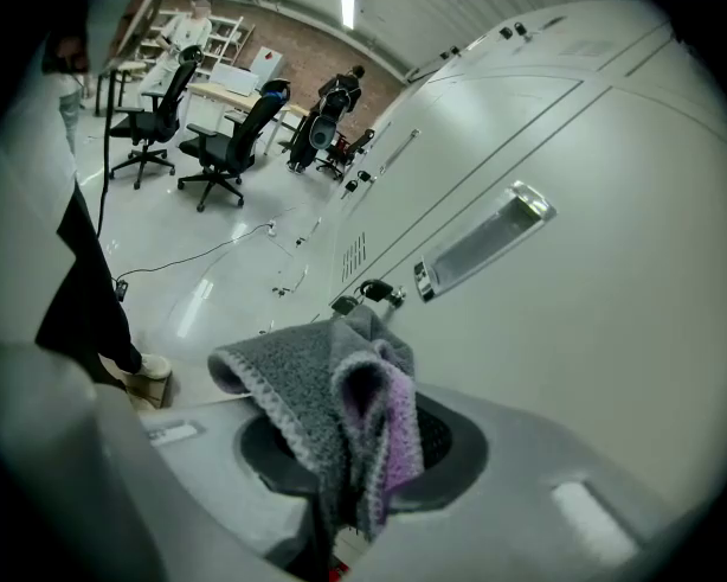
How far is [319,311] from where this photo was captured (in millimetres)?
319

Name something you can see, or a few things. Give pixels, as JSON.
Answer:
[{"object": "door", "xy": [593, 340]}, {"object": "folded cloth", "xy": [343, 403]}]

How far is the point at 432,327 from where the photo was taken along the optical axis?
0.12 metres

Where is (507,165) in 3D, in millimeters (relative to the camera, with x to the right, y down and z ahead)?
(112, -98, 99)

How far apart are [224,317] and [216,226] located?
0.80 meters

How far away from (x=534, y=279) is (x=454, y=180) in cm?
12.5

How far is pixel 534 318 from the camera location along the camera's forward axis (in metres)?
0.07

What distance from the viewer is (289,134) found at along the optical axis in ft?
9.26

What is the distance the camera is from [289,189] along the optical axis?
79.54 inches

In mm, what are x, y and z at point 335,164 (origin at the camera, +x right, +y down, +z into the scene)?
(-564, -2507, 3081)

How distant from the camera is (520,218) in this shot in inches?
3.36

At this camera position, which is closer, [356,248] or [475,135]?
[475,135]

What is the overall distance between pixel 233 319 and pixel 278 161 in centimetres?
250.3

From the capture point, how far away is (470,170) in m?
0.13

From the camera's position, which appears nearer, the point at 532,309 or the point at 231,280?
the point at 532,309

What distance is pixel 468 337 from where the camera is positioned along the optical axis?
9.6 cm

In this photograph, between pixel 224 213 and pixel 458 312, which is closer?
pixel 458 312

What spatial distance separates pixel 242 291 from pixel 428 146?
4.371 ft
